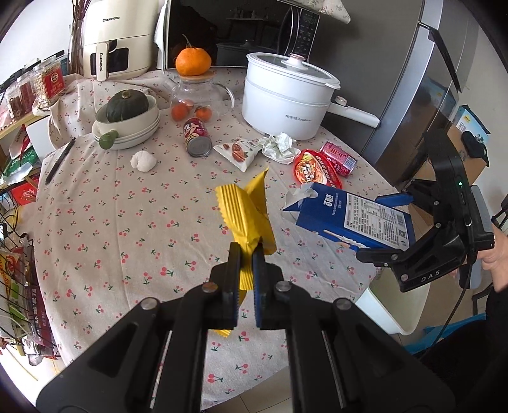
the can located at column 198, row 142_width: 48 mm
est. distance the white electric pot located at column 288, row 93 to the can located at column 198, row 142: 209 mm
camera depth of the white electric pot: 354 mm
